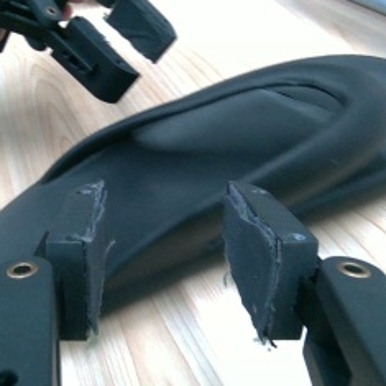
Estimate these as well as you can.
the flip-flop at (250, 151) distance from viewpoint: 199 mm
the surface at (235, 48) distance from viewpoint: 292 mm
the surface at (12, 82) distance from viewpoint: 310 mm
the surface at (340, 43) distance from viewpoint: 277 mm
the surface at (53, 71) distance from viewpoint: 310 mm
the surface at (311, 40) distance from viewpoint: 284 mm
